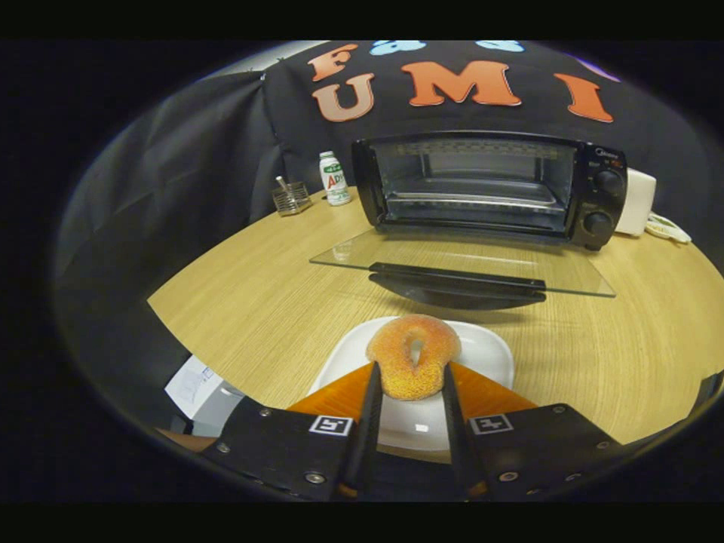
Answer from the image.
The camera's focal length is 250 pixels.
Of the dark handle at (458, 277) and the round table at (262, 302), nearest the camera position is the dark handle.
Taking depth into account, the small white bottle at (334, 178) and the white plate at (481, 351) are 65.3 centimetres apart.
The additional distance from the camera to the black toaster oven at (489, 188), beyond the white plate at (481, 351), is 17.3 centimetres.
The distance of the dark handle at (458, 277) from the black toaster oven at (489, 188) is about 26.7 centimetres.
